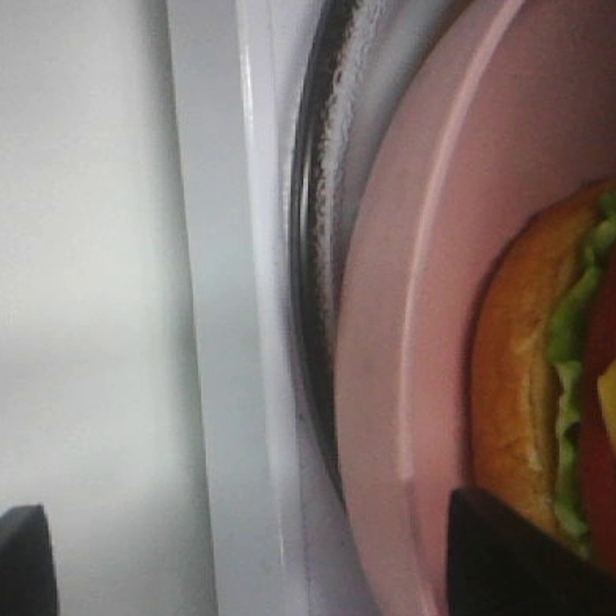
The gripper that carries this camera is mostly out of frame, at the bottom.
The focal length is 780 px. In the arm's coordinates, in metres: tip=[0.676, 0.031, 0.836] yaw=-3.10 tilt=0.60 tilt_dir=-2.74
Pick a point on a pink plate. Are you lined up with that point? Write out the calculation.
Pink plate: at (398, 313)
Where the gripper would land, going straight down: (45, 452)
Offset right in the image ≈ 0.036 m
Offset up in the image ≈ 0.041 m
Image right, in the arm's axes = (cos(yaw), sin(yaw)) = (cos(-3.10), sin(-3.10)) = (-0.999, -0.042)
Image up, in the arm's axes = (-sin(yaw), cos(yaw)) = (0.042, -0.999)
Move = offset right · image right + offset up · image up = 0.036 · (-0.999, -0.042) + 0.041 · (0.042, -0.999) = (-0.034, -0.042) m
Target = tip + move = (0.676, 0.031) + (-0.034, -0.042) = (0.642, -0.011) m
Distance to move = √((-0.034)² + (-0.042)²) = 0.054 m
Lined up (within 0.02 m)? 0.054 ≥ 0.02, so no
